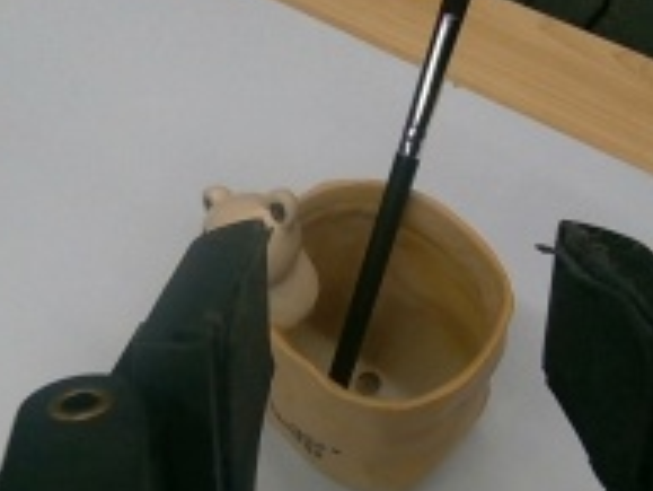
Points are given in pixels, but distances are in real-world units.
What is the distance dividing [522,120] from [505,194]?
0.153 ft

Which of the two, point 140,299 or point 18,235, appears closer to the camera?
point 140,299

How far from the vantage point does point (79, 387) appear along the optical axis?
0.072 meters

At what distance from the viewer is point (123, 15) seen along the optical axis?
1.313ft

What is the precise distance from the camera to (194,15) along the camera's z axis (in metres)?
0.398

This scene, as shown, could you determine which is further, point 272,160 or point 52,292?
point 272,160

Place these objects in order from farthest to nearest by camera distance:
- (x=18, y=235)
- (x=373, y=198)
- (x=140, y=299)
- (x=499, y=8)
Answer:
(x=499, y=8)
(x=18, y=235)
(x=140, y=299)
(x=373, y=198)

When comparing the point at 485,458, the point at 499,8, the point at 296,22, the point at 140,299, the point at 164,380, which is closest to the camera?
the point at 164,380

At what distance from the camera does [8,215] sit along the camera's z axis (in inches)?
12.76

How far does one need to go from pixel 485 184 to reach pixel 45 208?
0.193 m

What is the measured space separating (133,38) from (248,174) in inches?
4.56

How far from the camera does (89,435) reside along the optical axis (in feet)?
0.215

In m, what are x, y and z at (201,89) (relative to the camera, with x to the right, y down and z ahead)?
(-0.061, -0.076, 0.365)

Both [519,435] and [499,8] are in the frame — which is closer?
[519,435]

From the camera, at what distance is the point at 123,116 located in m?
0.356

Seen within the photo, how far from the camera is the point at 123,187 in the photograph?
330mm

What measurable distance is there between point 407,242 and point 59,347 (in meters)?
0.143

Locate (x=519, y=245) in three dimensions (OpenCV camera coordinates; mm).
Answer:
(80, 0, 304)

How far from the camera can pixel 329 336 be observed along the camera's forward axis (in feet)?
0.842

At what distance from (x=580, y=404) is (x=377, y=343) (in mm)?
171

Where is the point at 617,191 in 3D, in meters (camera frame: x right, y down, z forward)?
(0.127, -0.024, 0.318)

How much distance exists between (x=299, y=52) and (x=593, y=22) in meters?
1.275

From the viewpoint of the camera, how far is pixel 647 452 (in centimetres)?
7.6
